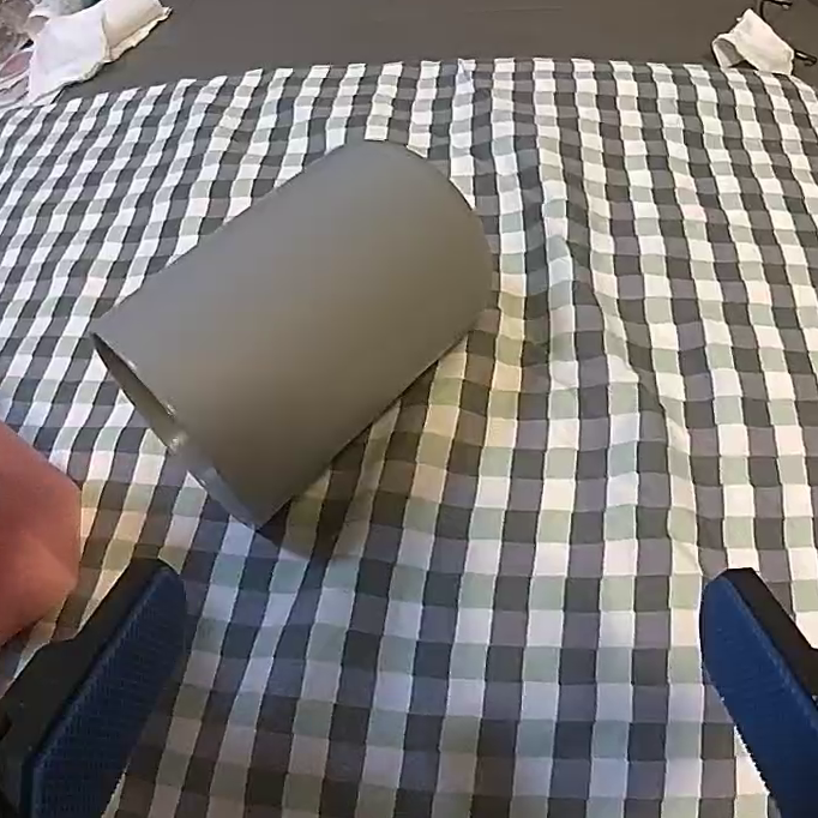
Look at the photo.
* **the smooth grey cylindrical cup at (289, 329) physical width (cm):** 7
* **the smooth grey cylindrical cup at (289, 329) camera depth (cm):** 18
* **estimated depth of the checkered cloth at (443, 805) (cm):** 16
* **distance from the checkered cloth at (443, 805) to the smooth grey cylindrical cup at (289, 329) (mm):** 124
